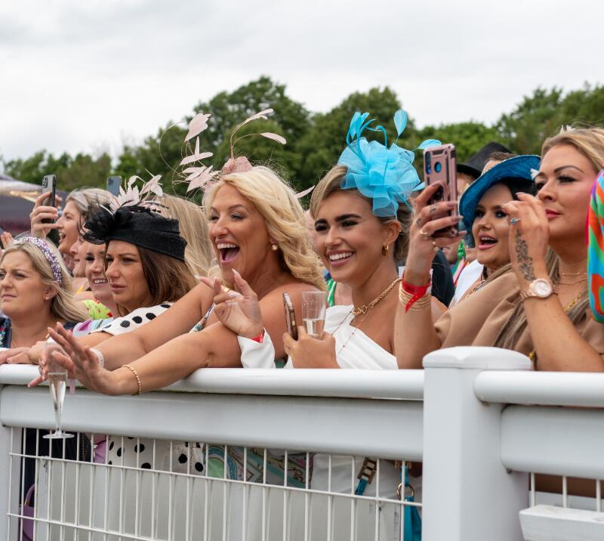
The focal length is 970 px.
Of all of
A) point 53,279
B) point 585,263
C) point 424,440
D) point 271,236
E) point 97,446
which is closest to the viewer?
point 424,440

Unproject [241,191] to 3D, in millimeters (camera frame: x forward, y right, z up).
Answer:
(3979, -245, 322)

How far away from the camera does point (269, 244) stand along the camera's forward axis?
13.1ft

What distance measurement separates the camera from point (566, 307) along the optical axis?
9.09ft

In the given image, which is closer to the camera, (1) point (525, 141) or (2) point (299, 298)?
(2) point (299, 298)

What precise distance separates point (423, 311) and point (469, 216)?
124 centimetres

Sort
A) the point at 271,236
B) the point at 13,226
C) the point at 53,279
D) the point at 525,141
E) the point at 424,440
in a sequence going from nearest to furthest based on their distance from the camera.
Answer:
the point at 424,440 → the point at 271,236 → the point at 53,279 → the point at 13,226 → the point at 525,141

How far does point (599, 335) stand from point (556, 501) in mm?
671

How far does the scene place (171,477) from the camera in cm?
280

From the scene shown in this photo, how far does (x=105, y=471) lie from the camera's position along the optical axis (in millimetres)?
3041

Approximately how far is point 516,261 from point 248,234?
1.62 meters

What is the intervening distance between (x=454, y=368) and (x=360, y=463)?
2.18ft

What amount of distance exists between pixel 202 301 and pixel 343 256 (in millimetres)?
656

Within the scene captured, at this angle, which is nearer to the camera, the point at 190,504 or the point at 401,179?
the point at 190,504

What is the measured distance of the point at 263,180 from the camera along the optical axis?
13.3 ft

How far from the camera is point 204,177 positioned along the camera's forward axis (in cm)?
430

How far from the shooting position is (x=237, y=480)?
2648 mm

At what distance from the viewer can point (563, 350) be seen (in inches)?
91.7

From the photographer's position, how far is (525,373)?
6.18 feet

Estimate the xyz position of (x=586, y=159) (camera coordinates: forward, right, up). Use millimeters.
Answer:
(2867, 837, 325)

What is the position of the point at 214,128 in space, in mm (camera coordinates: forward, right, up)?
(58812, -5264, 8591)

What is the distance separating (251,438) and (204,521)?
0.31m

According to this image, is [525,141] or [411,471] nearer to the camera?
[411,471]
